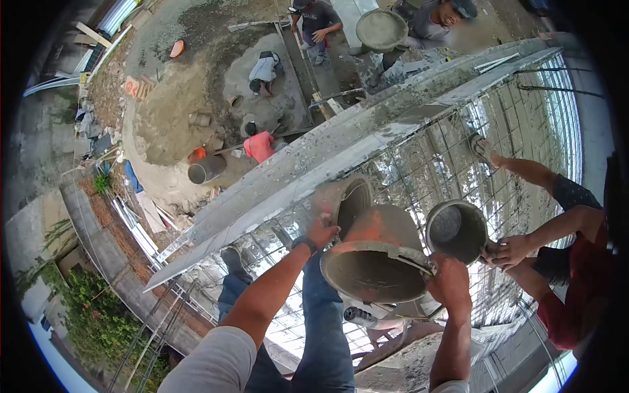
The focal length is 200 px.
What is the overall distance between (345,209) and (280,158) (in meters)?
0.547

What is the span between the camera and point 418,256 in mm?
363

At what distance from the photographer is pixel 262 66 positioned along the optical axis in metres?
2.657

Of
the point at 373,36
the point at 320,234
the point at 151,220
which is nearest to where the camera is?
the point at 320,234

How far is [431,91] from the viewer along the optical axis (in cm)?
100.8

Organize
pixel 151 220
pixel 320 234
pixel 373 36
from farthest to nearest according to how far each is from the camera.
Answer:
pixel 151 220 > pixel 373 36 > pixel 320 234

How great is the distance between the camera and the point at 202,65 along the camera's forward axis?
123.23 inches

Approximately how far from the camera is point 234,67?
3.171 m

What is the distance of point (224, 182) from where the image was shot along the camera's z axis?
4.021m

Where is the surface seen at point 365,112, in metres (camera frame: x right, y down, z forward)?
(0.298, -0.519, 1.081)

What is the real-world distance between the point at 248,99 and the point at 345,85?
6.474 ft

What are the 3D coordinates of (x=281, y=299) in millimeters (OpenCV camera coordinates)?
(-72, 211, 390)

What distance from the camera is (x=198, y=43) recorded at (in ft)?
9.765

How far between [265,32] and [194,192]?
365.3 centimetres

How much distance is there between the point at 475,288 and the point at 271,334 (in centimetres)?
173.0

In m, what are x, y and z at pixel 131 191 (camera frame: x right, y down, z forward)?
(-5.352, -0.274, 4.047)

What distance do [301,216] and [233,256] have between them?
39.3 centimetres

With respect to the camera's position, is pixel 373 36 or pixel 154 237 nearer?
pixel 373 36

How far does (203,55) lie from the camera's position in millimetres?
3078

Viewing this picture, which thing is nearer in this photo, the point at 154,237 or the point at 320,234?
the point at 320,234

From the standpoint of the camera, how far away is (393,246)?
14.21 inches

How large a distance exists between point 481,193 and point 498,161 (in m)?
0.253
